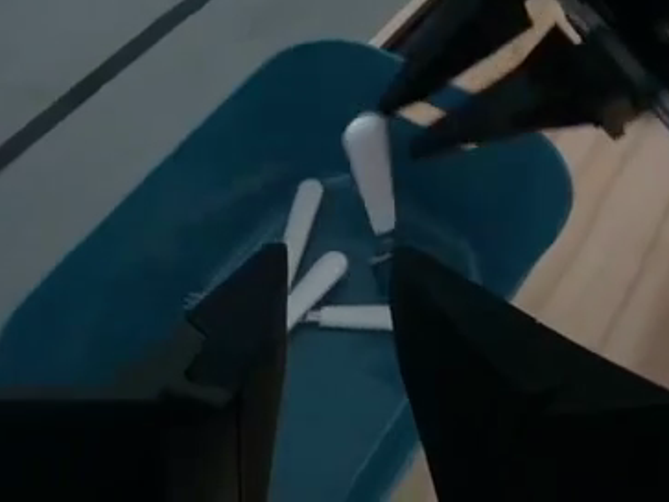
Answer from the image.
Q: The blue bin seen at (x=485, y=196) — left of the gripper or not? Answer yes or no.
A: no
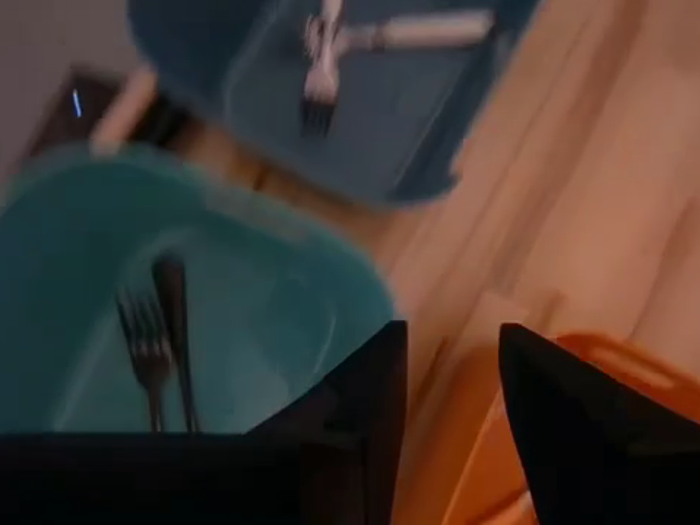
Q: The fork seen at (x=139, y=312) — left of the gripper or not? Answer yes or no.
A: yes
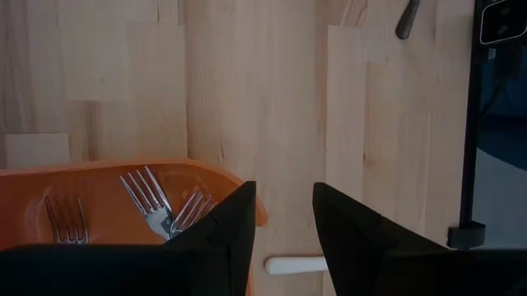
Q: The fork seen at (x=64, y=224) — left of the gripper or not? Answer yes or no.
A: yes
